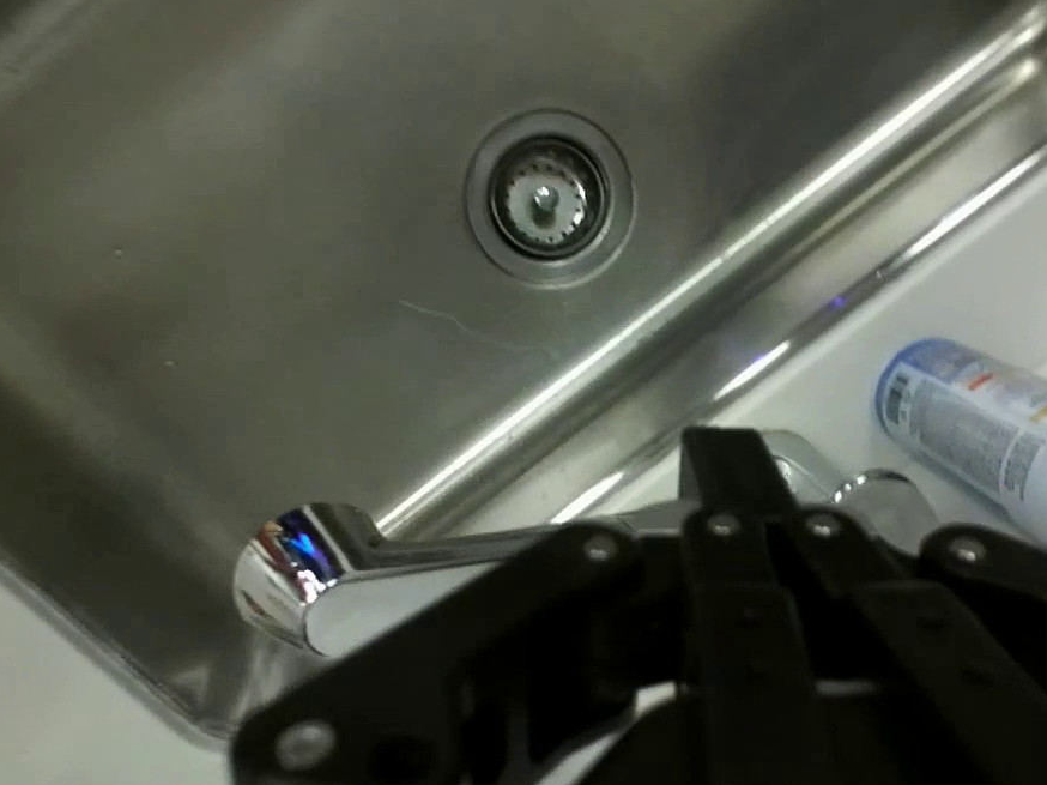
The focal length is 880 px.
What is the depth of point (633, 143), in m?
0.59
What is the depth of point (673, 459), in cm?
50.8
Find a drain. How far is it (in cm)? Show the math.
Pixel: (549, 182)
Edges: (549, 110), (549, 284)
Span in the image = 284 − 110 = 174 px
Physical span ≈ 11.4 cm
Depth = focal length × physical span ÷ span in the image = 880 × 11.4 ÷ 174 = 57.7 cm
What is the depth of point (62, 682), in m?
0.49
